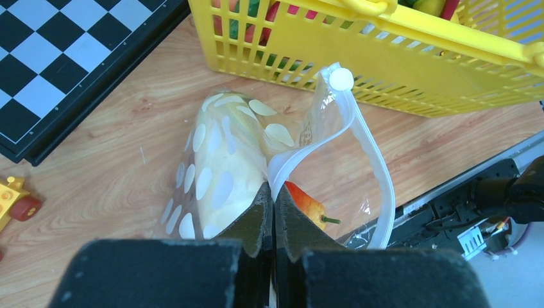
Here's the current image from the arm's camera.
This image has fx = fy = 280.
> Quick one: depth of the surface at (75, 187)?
Measured from the camera, the surface at (75, 187) is 33.3 centimetres away.
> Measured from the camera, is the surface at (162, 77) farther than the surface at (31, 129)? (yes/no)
yes
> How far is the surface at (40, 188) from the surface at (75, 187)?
The estimated distance from the surface at (75, 187) to the surface at (40, 188) is 3.6 centimetres.
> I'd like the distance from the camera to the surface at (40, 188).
The picture puts the surface at (40, 188) at a depth of 32.3 centimetres.
